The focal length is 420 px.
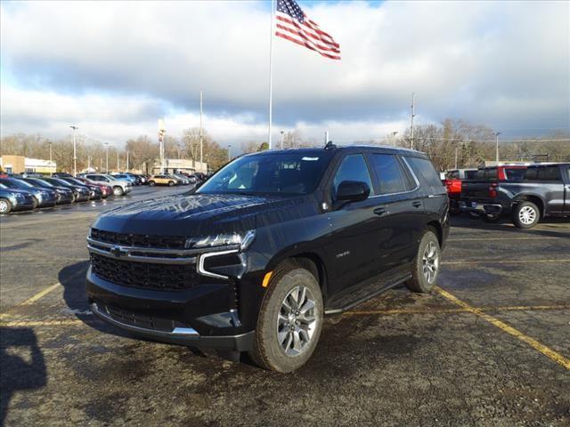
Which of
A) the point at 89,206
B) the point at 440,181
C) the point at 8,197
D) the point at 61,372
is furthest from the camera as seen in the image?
the point at 89,206

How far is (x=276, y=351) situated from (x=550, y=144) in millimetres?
72294

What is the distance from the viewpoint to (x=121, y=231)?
3.25 meters

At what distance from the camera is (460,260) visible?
7734 mm

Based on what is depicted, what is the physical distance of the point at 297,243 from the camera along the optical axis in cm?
336

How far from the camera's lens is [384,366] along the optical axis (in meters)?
3.54

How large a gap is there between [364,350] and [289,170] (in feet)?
6.14

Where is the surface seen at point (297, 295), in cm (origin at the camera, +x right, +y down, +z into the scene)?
(10, 67, 343)

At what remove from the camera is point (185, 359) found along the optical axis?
12.3 ft

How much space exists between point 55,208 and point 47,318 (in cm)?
2002

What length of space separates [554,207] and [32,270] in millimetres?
12645

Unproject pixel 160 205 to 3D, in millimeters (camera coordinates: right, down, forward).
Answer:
(-1085, -74, 3707)

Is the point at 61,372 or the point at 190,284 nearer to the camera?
the point at 190,284

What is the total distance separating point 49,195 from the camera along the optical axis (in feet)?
72.9

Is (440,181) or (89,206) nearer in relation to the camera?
(440,181)

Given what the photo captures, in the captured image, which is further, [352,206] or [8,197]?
[8,197]

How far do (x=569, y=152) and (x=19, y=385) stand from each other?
72984mm

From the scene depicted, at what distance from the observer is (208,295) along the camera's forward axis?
9.61ft

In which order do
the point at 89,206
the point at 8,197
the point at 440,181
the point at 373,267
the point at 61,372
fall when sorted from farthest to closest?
the point at 89,206, the point at 8,197, the point at 440,181, the point at 373,267, the point at 61,372

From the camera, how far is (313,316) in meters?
3.56

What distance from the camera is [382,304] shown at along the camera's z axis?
5195mm

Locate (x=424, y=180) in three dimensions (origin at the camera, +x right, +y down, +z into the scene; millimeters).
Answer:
(1885, -452, 5738)

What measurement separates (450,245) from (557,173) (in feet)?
16.8
